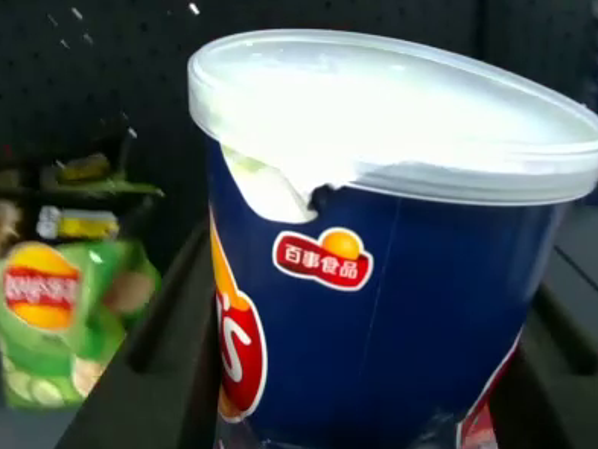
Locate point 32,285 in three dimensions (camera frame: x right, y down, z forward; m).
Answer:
(-0.218, 0.050, 0.409)

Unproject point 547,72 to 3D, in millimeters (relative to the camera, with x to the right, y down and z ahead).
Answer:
(293, -179, 585)

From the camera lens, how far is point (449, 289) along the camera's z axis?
0.077 metres

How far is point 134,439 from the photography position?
75 mm

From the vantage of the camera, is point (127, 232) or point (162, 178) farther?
point (162, 178)

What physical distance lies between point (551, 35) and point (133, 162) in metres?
0.484

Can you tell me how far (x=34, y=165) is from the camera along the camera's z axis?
0.483m

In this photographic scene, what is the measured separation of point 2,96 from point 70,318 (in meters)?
0.231

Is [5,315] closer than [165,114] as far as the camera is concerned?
Yes

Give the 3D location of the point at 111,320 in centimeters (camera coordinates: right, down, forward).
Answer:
(-15.7, 8.1, 41.8)

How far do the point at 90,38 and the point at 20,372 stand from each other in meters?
0.303

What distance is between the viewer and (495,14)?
531mm

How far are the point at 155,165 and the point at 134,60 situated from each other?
0.112 metres

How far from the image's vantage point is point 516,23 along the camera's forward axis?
54.2cm

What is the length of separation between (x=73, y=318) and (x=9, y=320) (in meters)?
0.064

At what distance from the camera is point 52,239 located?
0.401 m

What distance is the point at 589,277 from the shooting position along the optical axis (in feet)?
1.489

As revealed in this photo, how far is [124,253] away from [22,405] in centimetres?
18.7

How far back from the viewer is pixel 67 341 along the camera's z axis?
1.332ft

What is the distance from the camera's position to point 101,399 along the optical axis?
82 mm
